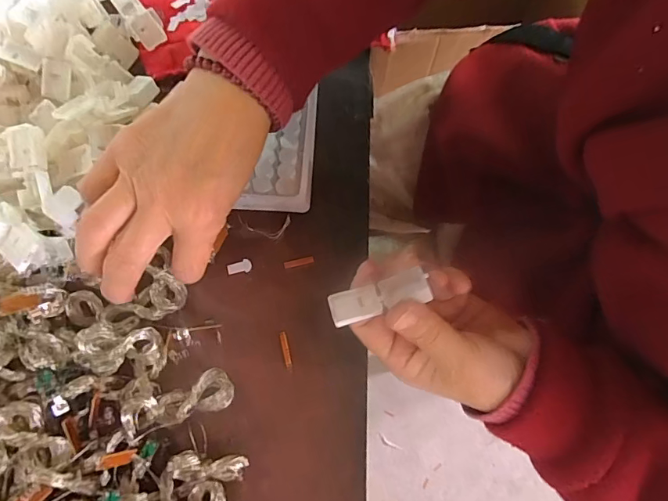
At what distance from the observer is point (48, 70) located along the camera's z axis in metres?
0.332

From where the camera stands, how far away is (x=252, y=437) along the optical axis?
29.6cm

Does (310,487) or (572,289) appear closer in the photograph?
(310,487)

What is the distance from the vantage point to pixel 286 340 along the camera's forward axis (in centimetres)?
31.3

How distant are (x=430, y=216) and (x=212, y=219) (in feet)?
0.822

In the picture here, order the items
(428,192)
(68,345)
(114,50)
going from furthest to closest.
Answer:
(428,192)
(114,50)
(68,345)

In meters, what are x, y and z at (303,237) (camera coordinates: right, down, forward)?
(-0.023, -0.010, 0.331)

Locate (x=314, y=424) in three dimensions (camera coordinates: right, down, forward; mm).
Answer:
(-13, 117, 299)

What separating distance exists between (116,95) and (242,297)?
0.183 meters

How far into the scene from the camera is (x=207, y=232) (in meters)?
0.254

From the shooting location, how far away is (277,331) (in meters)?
0.315

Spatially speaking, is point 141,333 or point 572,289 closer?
point 141,333

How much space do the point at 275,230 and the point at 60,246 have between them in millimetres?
142

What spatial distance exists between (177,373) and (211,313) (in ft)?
0.150

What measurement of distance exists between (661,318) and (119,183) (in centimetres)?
30.5

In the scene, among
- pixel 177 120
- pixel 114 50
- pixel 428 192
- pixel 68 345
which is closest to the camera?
pixel 177 120

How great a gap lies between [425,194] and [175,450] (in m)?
0.307

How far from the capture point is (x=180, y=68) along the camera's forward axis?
1.175 feet

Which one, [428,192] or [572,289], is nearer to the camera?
[572,289]

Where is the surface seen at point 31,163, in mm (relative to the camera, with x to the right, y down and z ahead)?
(-205, -59, 300)

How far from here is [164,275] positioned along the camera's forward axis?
310mm

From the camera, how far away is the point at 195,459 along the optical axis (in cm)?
27.5

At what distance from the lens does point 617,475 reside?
24.5 centimetres
